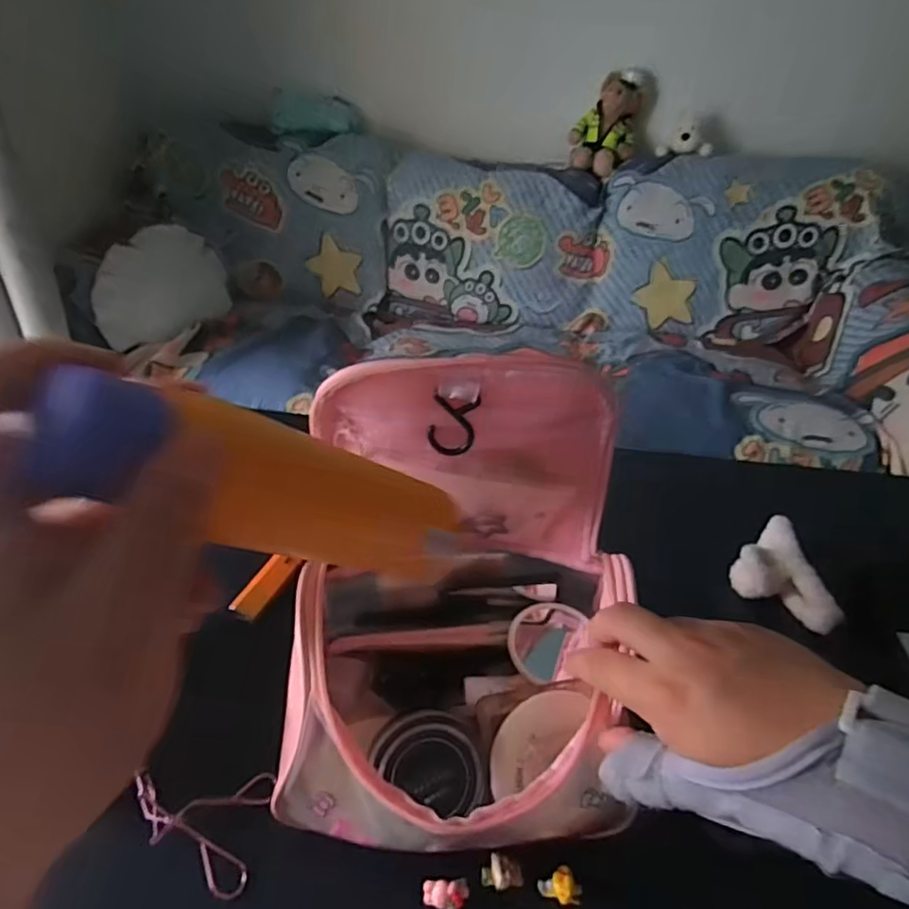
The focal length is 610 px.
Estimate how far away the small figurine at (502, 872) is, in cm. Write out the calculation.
Opposite edges: (480, 873), (522, 873)
Real size ~ 2.5 cm
Size in the image = 522 - 480 = 42 px
Depth = focal length * real size / size in the image = 610 * 2.5 / 42 = 36.3 cm
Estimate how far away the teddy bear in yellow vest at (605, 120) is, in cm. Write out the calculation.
Opposite edges: (636, 68), (586, 171)
Real size ~ 29.8 cm
Size in the image = sqrt((636 - 586)**2 + (171 - 68)**2) = 114 px
Depth = focal length * real size / size in the image = 610 * 29.8 / 114 = 159.5 cm
